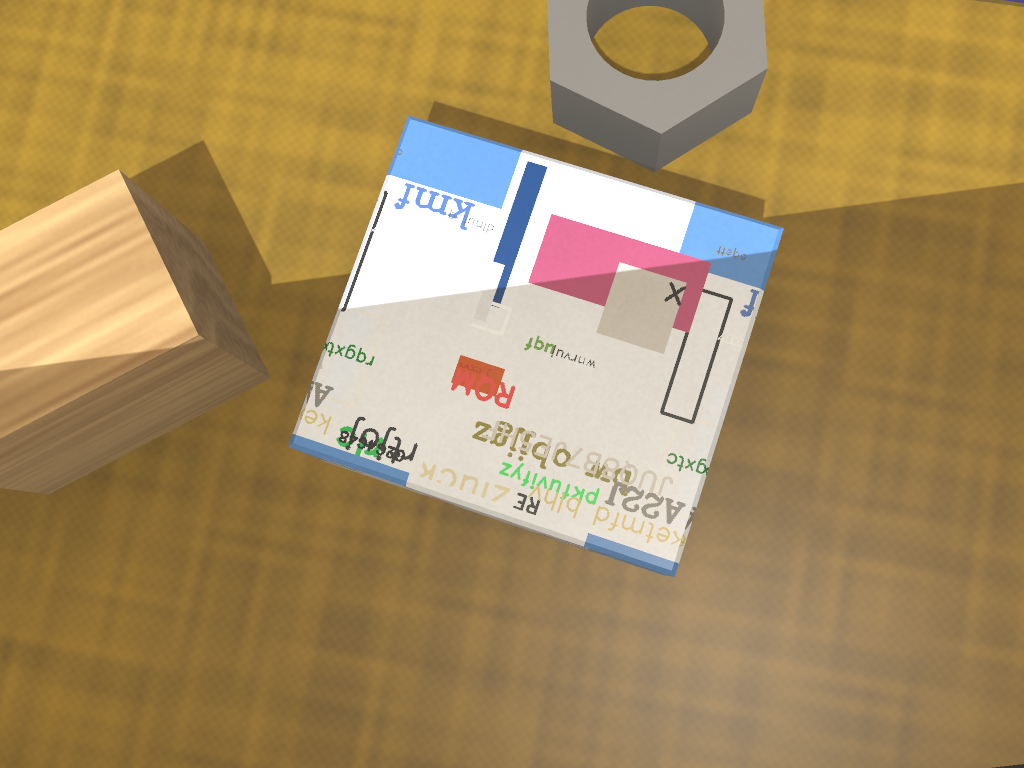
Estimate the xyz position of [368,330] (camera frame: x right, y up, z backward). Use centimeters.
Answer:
(-2.4, 0.9, -19.0)

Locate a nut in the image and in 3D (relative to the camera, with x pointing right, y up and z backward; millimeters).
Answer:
[662,107], at (27, 49, -203)

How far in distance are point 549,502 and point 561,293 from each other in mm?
34

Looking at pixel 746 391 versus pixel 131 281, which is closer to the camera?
pixel 131 281

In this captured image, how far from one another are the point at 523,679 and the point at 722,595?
39 millimetres

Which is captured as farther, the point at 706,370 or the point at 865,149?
the point at 865,149

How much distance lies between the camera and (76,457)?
20.7cm

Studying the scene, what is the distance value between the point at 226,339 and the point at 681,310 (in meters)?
0.078

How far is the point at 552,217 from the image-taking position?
0.191 m

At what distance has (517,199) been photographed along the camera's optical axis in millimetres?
192

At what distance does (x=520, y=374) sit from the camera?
18.7cm

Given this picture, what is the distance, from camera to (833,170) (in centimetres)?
22.1

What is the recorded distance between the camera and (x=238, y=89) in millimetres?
231

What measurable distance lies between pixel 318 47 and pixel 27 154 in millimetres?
62

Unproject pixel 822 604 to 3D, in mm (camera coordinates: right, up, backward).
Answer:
(56, -40, -208)

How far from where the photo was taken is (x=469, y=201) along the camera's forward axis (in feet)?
0.631

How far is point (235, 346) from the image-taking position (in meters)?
0.204
